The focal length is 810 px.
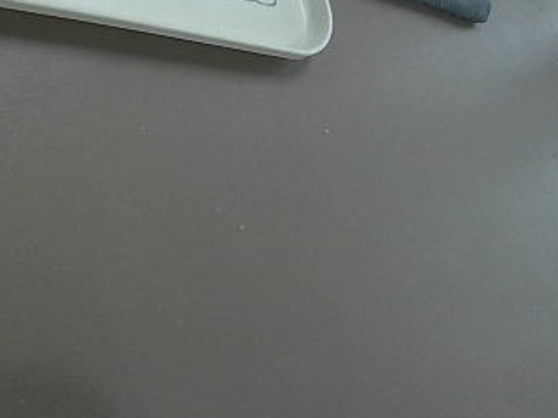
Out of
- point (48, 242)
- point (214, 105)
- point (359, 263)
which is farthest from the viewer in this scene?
point (359, 263)

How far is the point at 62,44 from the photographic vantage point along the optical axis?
343mm

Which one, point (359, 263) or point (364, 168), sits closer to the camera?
point (359, 263)

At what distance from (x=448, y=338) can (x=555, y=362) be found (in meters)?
0.093

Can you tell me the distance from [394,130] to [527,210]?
0.392ft

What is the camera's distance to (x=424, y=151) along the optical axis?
487 mm

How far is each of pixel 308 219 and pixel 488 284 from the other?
0.448 feet

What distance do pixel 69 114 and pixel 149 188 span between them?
47mm

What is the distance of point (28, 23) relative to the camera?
1.100 ft

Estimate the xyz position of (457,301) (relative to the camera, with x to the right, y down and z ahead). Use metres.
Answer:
(0.097, 0.050, 0.459)

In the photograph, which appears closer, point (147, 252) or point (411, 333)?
point (147, 252)

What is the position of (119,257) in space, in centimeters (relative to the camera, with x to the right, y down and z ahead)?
(-6.4, 2.0, 32.7)

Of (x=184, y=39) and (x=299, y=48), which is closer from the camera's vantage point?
(x=184, y=39)

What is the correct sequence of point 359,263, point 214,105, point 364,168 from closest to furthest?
point 214,105 → point 359,263 → point 364,168

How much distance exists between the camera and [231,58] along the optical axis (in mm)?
409

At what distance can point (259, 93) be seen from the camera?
0.413 m

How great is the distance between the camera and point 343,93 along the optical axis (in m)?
0.456

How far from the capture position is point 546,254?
535 mm

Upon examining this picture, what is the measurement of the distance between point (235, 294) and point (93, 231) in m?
0.072

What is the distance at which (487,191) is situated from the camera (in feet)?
1.691

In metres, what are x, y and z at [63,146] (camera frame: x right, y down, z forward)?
(-0.088, -0.026, 0.327)

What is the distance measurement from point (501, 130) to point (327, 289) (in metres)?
0.216

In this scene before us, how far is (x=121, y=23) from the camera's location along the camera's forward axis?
1.176 feet
